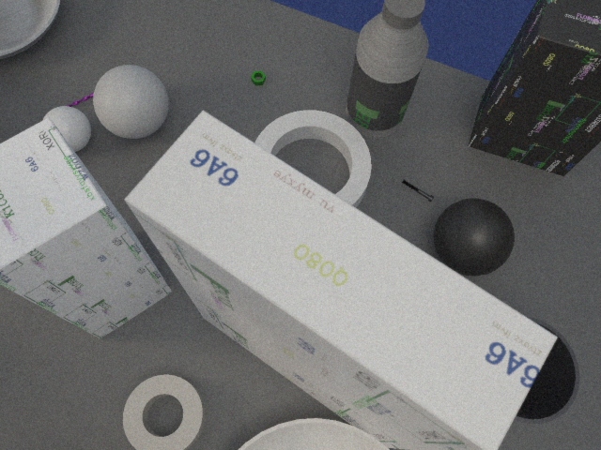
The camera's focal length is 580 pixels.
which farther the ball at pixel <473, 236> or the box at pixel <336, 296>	ball
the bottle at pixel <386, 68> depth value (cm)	46.0
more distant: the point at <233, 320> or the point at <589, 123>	point at <589, 123>
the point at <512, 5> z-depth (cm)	140.8
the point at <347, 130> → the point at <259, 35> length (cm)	15.4
